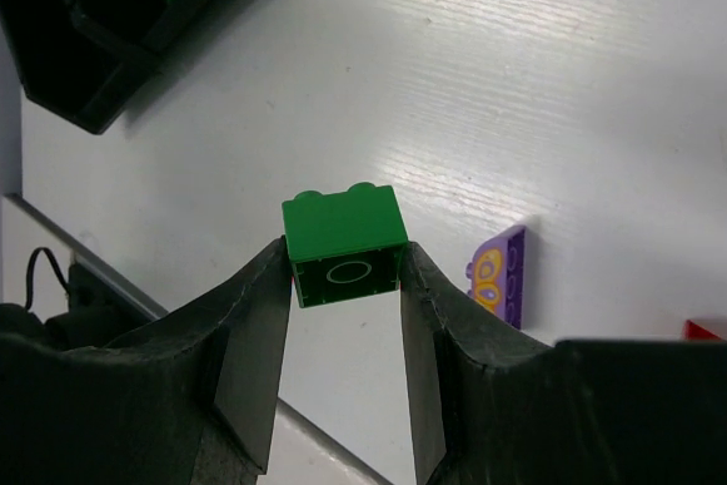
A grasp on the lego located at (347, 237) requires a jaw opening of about three centimetres.
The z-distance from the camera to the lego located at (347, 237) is thirteen centimetres.
